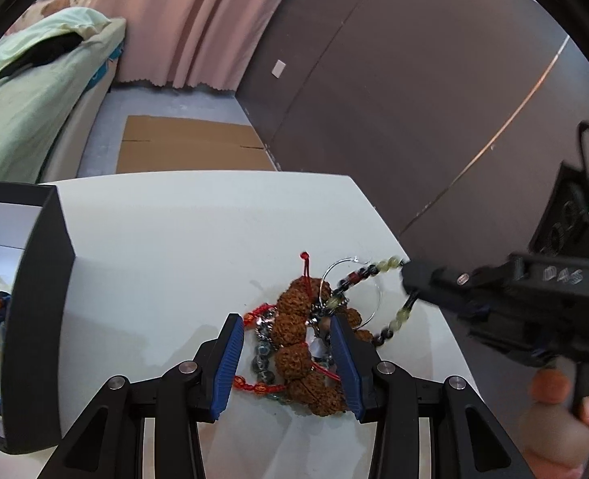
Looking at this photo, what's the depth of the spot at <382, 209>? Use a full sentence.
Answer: The camera is separated from the spot at <382, 209> by 0.683 metres.
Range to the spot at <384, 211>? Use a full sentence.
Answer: The estimated depth of the spot at <384, 211> from the camera is 0.678 metres.
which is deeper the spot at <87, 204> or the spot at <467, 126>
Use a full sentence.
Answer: Of the spot at <87, 204> and the spot at <467, 126>, the one farther from the camera is the spot at <467, 126>.
